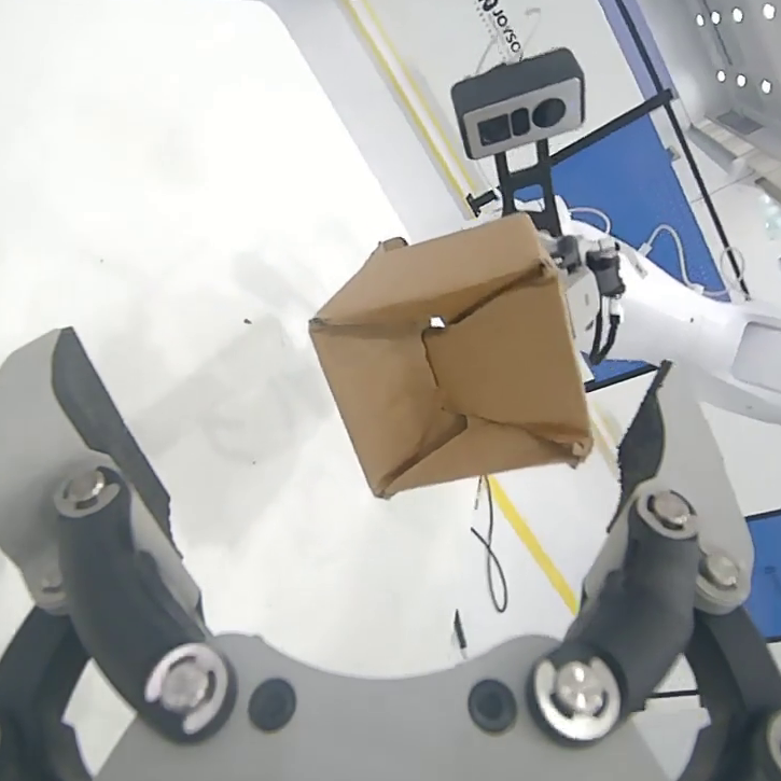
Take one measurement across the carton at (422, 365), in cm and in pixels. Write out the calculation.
True span ≈ 8.7 cm
Edge pixels: (329, 385), (572, 334)
Span in the image = sqrt((572 - 329)^2 + (385 - 334)^2) = 248 px
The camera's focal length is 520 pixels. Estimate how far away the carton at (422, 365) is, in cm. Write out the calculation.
Distance = focal length * true span / span in the image = 520 * 8.7 / 248 = 18.2 cm
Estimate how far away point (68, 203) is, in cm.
29.5
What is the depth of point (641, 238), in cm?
283.3
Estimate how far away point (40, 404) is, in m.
0.080
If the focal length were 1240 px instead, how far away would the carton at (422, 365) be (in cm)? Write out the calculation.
Distance = focal length * true span / span in the image = 1240 * 8.7 / 248 = 43.5 cm
